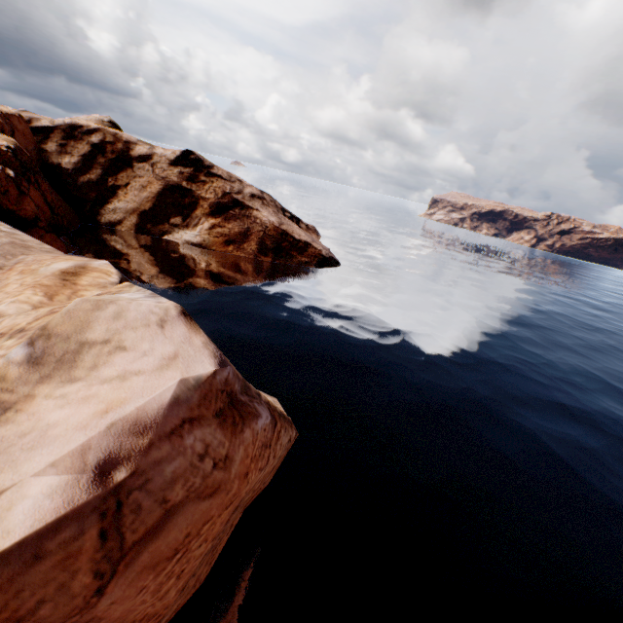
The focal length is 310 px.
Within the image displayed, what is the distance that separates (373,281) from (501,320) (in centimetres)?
1477

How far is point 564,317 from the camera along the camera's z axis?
4138 centimetres

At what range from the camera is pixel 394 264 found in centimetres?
4878

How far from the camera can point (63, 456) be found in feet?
11.4

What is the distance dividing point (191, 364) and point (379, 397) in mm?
14592

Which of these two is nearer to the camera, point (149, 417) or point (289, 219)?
point (149, 417)

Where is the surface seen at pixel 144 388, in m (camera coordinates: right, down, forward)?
(-2.23, 1.03, 4.16)

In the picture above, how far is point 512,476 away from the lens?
14.3m

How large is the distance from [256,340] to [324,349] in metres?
4.55

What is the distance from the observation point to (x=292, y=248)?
3697 cm

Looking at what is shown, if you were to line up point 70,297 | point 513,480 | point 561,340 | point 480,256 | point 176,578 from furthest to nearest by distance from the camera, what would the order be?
point 480,256
point 561,340
point 513,480
point 70,297
point 176,578

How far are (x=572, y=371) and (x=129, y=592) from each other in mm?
33142

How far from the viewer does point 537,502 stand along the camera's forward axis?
13.3 m

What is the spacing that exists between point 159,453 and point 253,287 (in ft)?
80.5

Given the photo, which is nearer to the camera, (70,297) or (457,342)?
(70,297)

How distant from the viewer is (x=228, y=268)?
3119 centimetres

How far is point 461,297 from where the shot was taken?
131 ft

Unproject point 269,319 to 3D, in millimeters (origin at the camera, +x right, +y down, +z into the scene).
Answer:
(-3139, 613, 23094)

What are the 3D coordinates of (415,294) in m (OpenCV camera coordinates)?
(12.20, -2.00, 36.66)

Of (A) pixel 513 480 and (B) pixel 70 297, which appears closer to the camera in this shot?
(B) pixel 70 297

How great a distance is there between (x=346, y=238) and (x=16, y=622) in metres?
59.8

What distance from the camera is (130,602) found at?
3969mm

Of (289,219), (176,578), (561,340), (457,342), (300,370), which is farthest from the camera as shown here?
(289,219)
